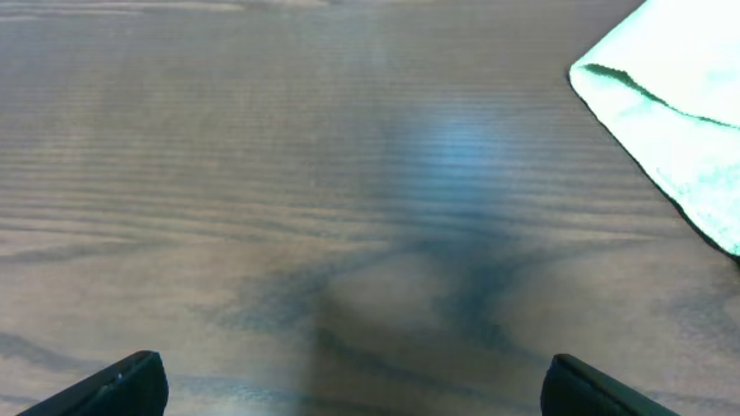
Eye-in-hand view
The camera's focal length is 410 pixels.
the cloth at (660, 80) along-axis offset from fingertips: 0.178 m
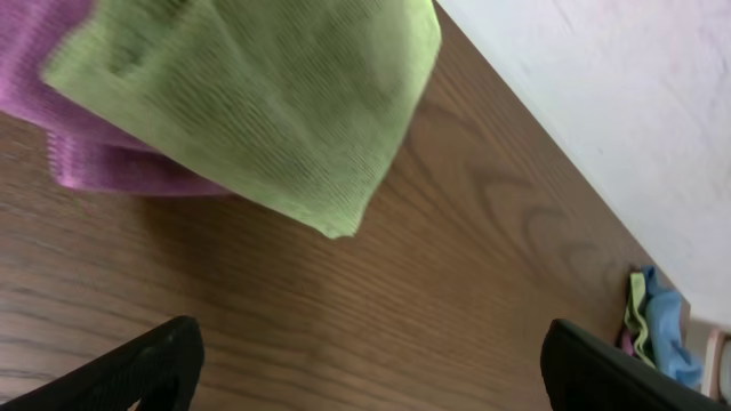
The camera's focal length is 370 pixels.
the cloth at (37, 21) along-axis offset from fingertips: 0.059 m
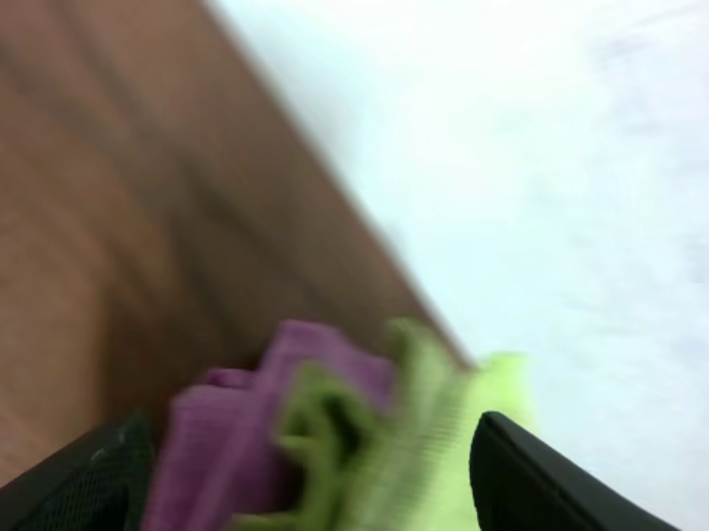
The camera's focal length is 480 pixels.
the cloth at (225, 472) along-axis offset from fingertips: 0.049 m
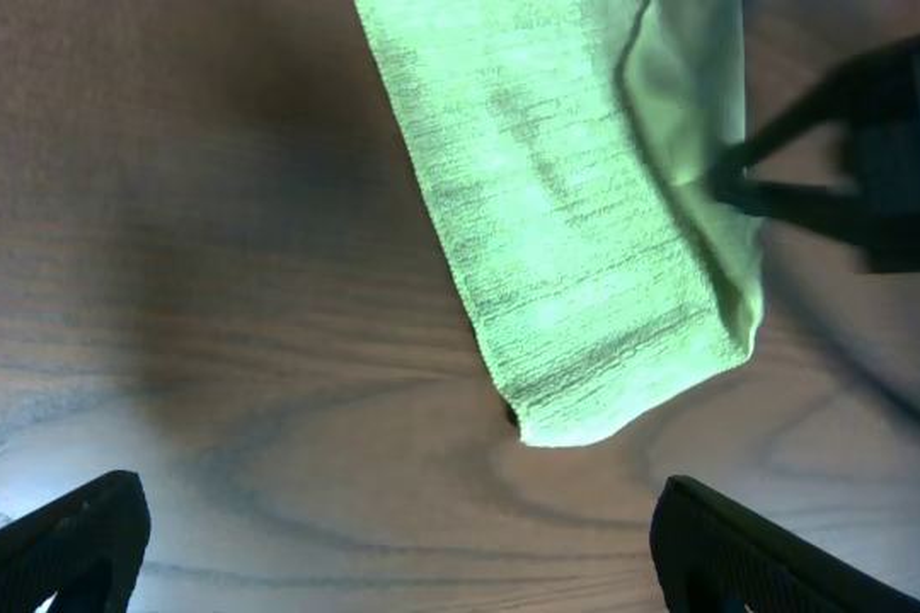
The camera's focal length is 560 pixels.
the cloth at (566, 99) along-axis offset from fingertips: 0.226 m
